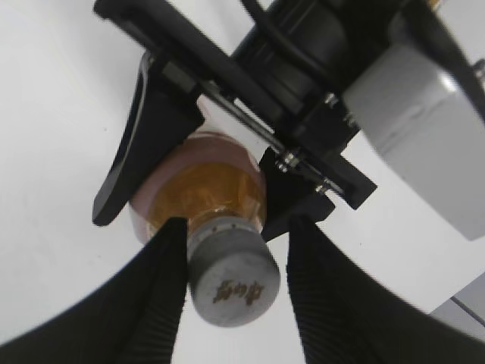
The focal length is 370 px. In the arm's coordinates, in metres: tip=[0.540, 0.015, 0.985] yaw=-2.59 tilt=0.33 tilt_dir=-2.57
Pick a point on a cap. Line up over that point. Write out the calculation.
Cap: at (233, 280)
Going straight down, the gripper lands at: (240, 246)
Offset right in the image ≈ -0.007 m
Offset up in the image ≈ -0.004 m
Image right, in the arm's axes = (cos(yaw), sin(yaw)) = (cos(-2.59), sin(-2.59)) = (-0.852, -0.524)
Image up, in the arm's axes = (-sin(yaw), cos(yaw)) = (0.524, -0.852)
Move = offset right × image right + offset up × image up = -0.007 × (-0.852, -0.524) + (-0.004) × (0.524, -0.852) = (0.004, 0.007) m
Target = tip + move = (0.540, 0.015) + (0.004, 0.007) = (0.544, 0.022) m
Length of the move = √(0.004² + 0.007²) = 0.008 m
Already lined up (within 0.02 m)? 0.008 < 0.02, so yes
